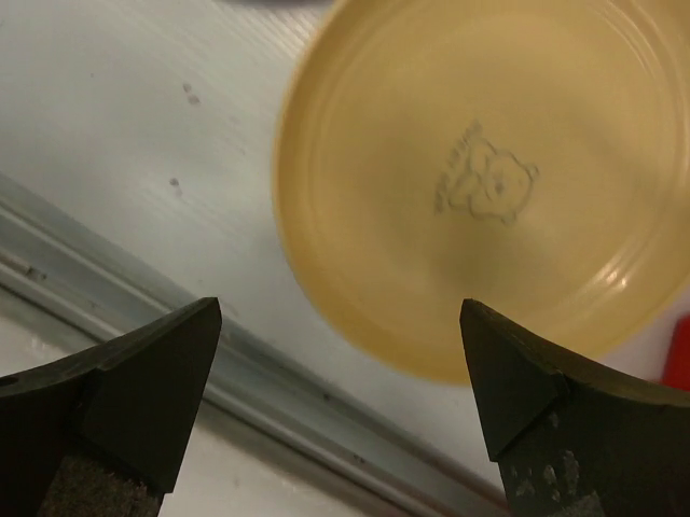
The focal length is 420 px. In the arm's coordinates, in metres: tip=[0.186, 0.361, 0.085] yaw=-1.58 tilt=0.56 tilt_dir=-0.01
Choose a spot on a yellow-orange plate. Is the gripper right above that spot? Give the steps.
Yellow-orange plate: pixel (482, 150)
Going straight down, the gripper lands at: (344, 253)
Error right in the picture ≈ 0.066 m
Error up in the picture ≈ 0.050 m
Picture right, in the arm's axes = (cos(yaw), sin(yaw)) = (cos(-1.58), sin(-1.58)) = (-0.009, -1.000)
Picture up, in the arm's axes = (-sin(yaw), cos(yaw)) = (1.000, -0.009)
Move = error right × picture right + error up × picture up = 0.066 × (-0.009, -1.000) + 0.050 × (1.000, -0.009) = (0.049, -0.066) m
Target = tip + move = (0.186, 0.361) + (0.049, -0.066) = (0.235, 0.295) m
Length of the move = √(0.049² + (-0.066)²) = 0.082 m
Lined up (within 0.02 m)? 0.082 ≥ 0.02, so no
